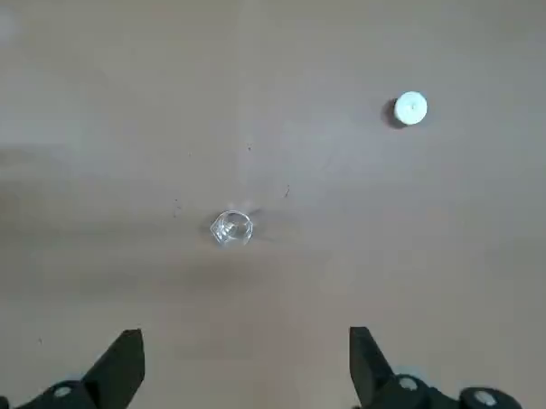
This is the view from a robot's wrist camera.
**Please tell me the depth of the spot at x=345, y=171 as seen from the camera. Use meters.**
roughly 0.609 m

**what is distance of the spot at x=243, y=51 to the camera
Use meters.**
roughly 0.590 m

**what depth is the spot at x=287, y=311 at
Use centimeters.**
roughly 62.9 cm

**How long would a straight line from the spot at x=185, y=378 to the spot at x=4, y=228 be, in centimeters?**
roughly 42.2 cm

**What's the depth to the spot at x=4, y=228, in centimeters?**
roughly 61.1 cm

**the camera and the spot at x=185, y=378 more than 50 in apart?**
nope

